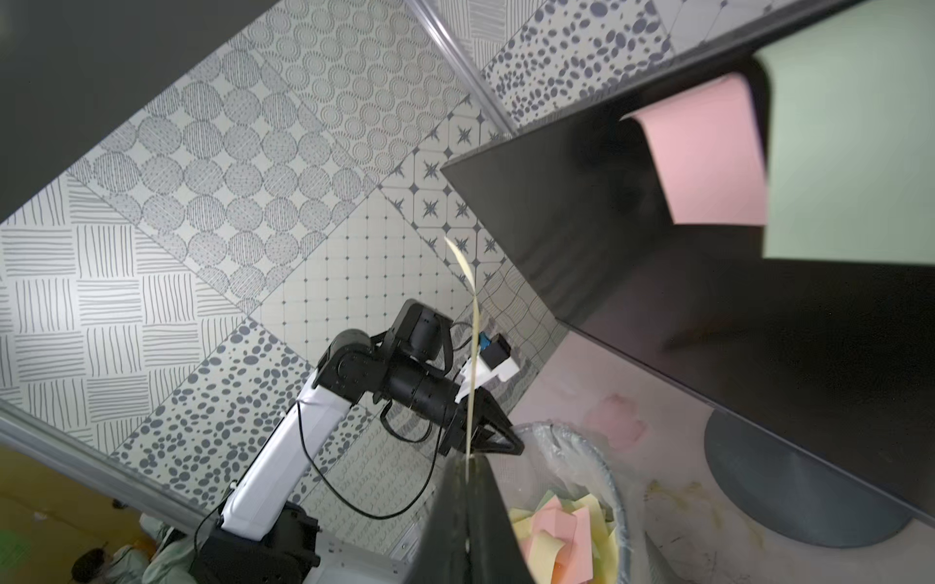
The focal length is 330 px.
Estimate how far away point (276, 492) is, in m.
0.389
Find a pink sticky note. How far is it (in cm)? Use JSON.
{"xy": [699, 126], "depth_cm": 15.0}
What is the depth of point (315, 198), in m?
0.678
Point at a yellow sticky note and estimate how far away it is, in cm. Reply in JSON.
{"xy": [589, 501], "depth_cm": 39.9}
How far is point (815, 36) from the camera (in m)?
0.101
